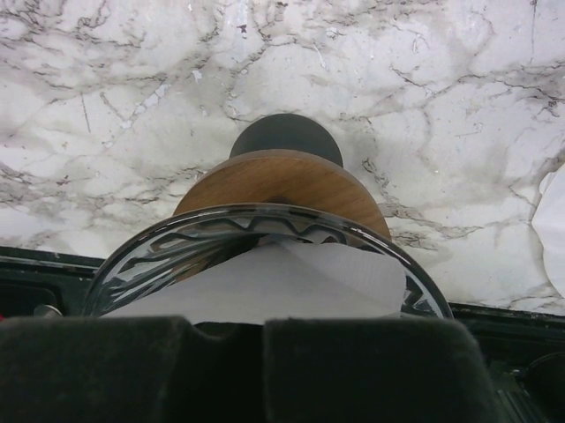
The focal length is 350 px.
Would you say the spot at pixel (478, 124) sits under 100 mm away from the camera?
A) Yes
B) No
B
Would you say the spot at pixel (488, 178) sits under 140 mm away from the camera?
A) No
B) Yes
A
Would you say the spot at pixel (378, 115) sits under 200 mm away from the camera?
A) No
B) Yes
A
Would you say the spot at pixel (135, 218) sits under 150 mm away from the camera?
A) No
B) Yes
A
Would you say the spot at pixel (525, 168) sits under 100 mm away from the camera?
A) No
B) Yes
A
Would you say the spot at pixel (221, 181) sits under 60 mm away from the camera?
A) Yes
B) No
B
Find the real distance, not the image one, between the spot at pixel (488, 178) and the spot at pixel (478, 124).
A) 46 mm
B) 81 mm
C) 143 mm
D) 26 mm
A
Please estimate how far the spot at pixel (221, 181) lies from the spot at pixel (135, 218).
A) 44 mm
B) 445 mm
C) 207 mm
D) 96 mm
C
